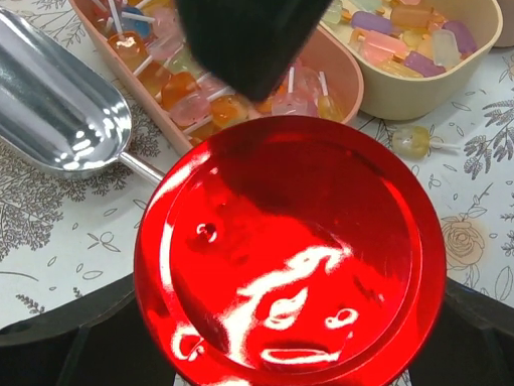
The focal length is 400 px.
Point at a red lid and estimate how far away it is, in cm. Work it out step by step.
Pixel: (289, 259)
Edges: (172, 362), (410, 171)
Apparent size = √((410 − 172)² + (362 − 171)²) = 305 px
Real size ≈ 6.0 cm
Depth = focal length × real size / apparent size = 400 × 6.0 / 305 = 7.9 cm
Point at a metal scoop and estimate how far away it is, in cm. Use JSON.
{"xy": [65, 120], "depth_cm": 21.5}
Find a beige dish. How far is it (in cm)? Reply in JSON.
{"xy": [391, 96], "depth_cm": 22.1}
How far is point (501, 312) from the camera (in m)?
0.086
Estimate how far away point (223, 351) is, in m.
0.071
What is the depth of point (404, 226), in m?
0.080
